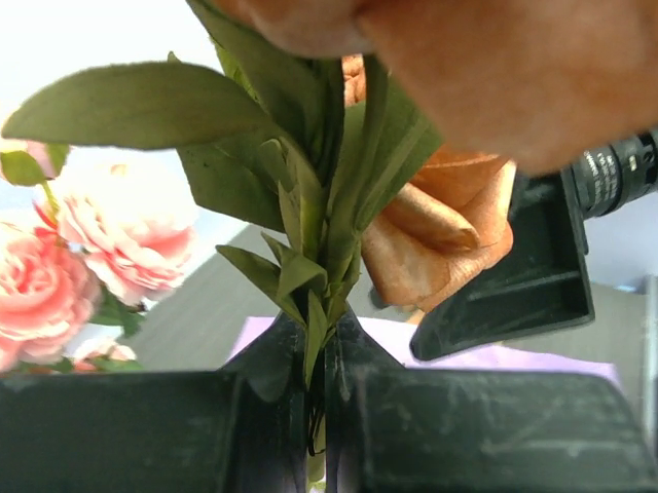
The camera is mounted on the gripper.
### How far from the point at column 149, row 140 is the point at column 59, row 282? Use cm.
16.5 cm

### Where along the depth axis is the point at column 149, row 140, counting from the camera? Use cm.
6.7 cm

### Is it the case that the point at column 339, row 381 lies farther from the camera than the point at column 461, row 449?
yes

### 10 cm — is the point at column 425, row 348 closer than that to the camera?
no

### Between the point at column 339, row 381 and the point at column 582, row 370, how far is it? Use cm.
64.4 cm

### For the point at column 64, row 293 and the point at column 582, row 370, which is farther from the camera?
the point at column 582, row 370

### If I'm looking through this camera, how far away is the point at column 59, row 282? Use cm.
19.8 cm

